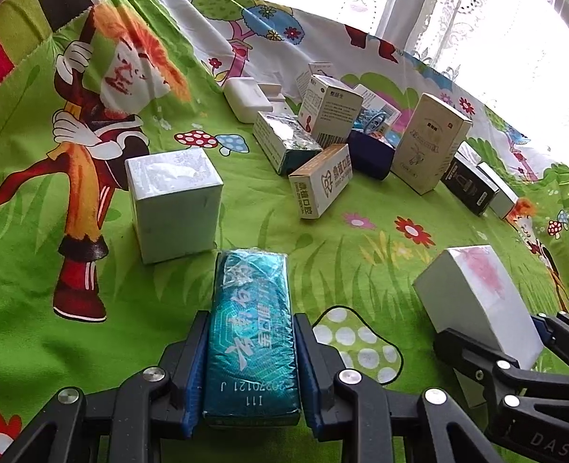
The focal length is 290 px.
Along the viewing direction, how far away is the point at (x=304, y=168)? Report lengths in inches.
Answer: Approximately 7.5in
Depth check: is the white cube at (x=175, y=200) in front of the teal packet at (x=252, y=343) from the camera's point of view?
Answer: No
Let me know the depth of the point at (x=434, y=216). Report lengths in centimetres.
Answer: Approximately 26.8cm
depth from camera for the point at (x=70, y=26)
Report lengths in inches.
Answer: Approximately 4.6in
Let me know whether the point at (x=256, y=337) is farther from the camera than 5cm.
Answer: Yes
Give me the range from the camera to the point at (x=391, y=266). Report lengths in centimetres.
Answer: Approximately 19.1cm
